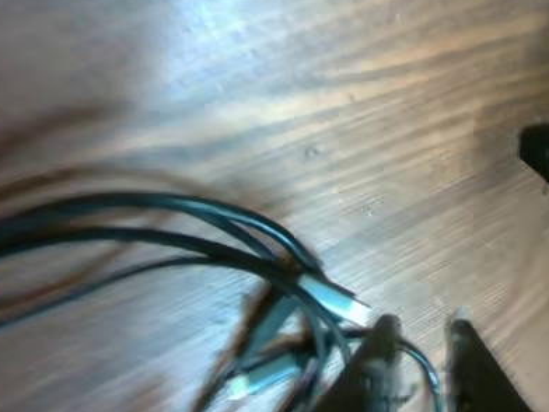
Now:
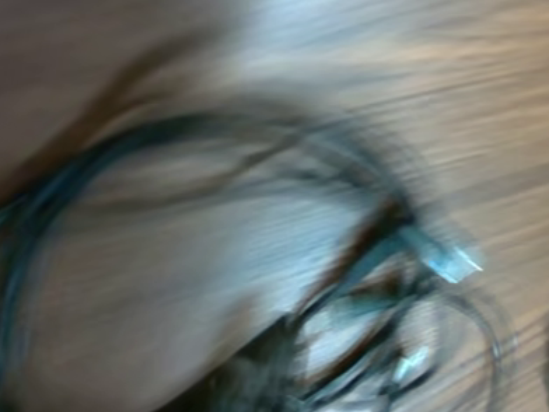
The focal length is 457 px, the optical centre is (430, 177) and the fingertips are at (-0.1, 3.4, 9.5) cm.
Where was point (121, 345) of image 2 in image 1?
out of view
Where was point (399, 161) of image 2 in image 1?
[297, 208]
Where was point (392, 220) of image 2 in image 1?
[292, 272]
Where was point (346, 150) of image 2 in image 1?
[230, 212]
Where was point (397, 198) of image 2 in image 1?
[293, 248]
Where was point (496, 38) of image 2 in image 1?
[376, 75]
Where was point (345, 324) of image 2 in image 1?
[266, 384]
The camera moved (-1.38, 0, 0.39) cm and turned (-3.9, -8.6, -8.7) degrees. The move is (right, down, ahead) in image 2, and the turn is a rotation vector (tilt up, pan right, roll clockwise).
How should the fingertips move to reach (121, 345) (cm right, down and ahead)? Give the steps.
Same point in image 1: out of view, so can't triangulate
Estimated depth ≈ 17.1 cm
Right of the camera ≈ -11.7 cm
Down from the camera ≈ 6.4 cm
Offset = (right, down, depth) − fingertips = (-11.7, 6.4, 17.1) − (-0.1, 3.4, 9.5) = (-11.6, 3.0, 7.6) cm
Between the fingers? no
